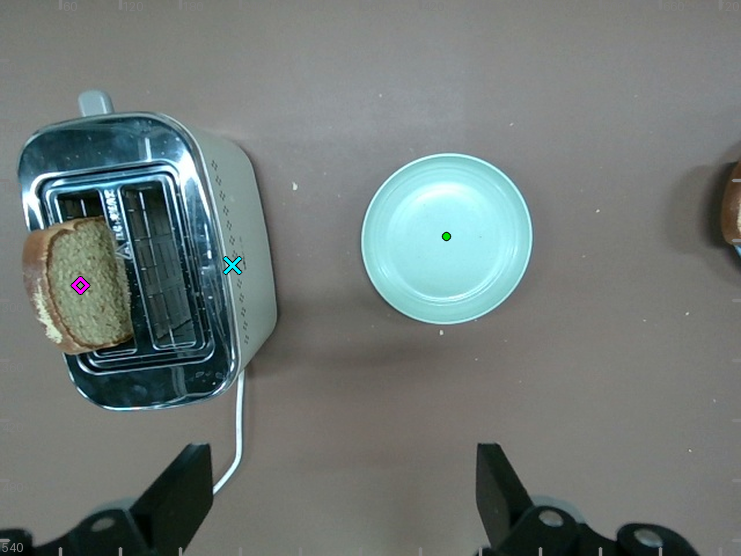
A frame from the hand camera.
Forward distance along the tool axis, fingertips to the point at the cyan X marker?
230mm.

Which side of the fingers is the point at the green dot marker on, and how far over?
Right by 96mm.

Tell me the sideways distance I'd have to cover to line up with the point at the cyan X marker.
Left by 113mm.

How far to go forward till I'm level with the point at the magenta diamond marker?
185mm.

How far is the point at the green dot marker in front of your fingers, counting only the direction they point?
381mm.

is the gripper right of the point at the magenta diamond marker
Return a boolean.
True

